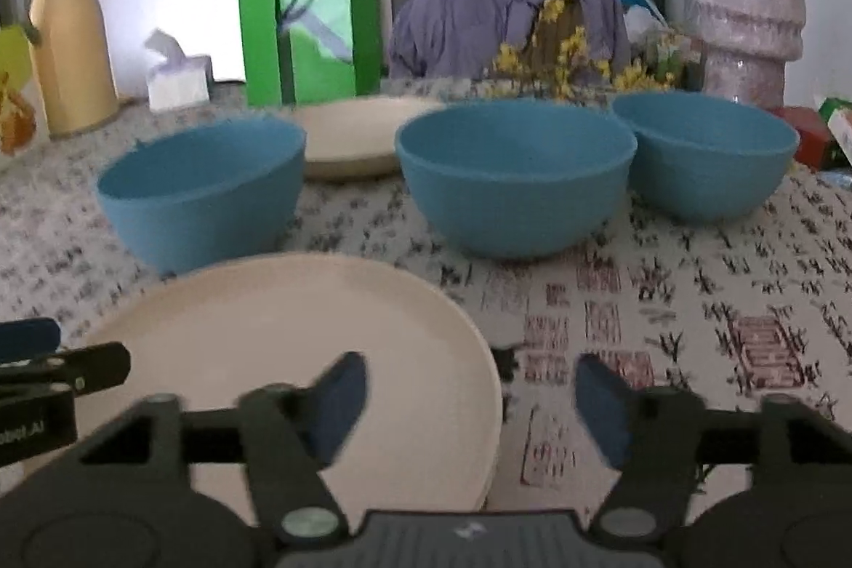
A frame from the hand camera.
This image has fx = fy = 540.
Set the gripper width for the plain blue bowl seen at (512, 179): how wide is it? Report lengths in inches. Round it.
Close to 5 in.
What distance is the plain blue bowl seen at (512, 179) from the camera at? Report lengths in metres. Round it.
The camera is 0.27 m from the plain blue bowl seen at (512, 179).
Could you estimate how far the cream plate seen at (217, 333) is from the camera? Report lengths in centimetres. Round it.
Roughly 23 cm.
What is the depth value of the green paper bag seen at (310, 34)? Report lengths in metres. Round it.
Close to 0.67 m.
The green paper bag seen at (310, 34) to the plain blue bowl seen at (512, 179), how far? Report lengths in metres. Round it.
They're about 0.52 m apart.
